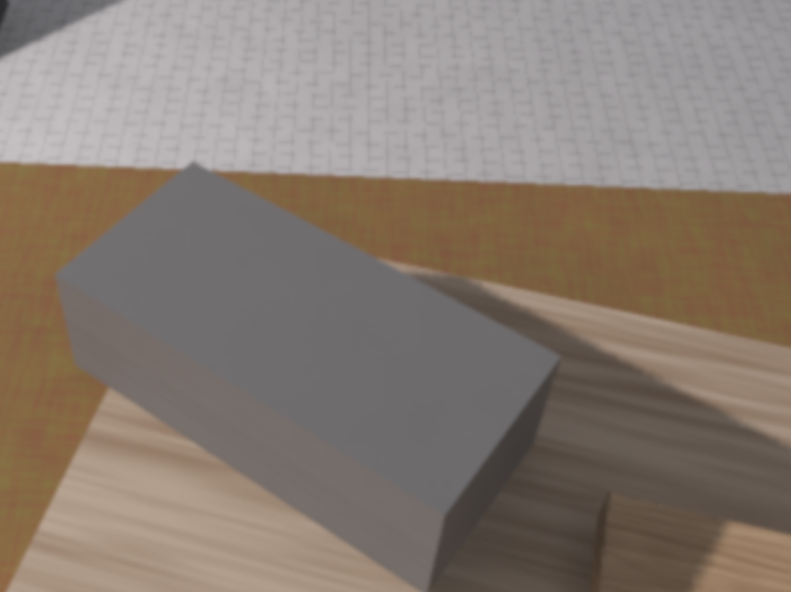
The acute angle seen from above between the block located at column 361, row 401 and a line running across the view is 33°.
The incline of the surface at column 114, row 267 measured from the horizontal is 0°.
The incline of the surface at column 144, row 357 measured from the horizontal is 90°.
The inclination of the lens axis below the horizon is 48°.
